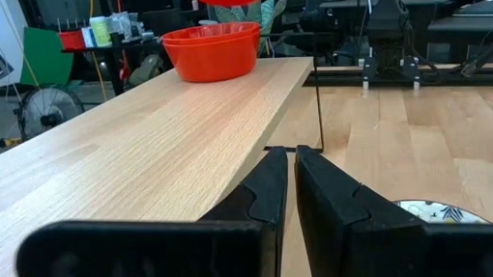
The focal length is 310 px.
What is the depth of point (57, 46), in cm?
306.0
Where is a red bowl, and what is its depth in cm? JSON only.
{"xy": [214, 61], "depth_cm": 35.4}
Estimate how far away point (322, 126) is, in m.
0.540
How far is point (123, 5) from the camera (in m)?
3.609
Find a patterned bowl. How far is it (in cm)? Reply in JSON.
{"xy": [435, 212], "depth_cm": 27.1}
